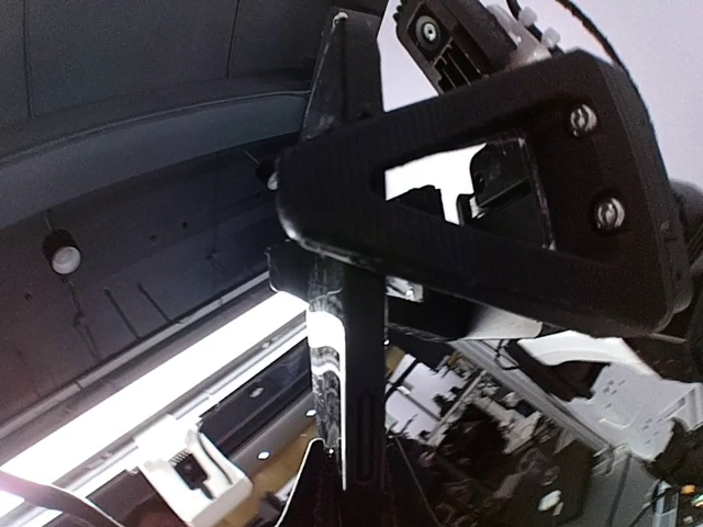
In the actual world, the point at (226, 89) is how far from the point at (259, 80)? around 35 cm
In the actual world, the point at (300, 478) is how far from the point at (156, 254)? around 306 cm
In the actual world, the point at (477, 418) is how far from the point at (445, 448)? around 46 cm
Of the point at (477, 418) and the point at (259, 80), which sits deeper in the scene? the point at (477, 418)
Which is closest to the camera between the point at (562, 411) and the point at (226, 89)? the point at (562, 411)
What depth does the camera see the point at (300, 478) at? around 7 cm
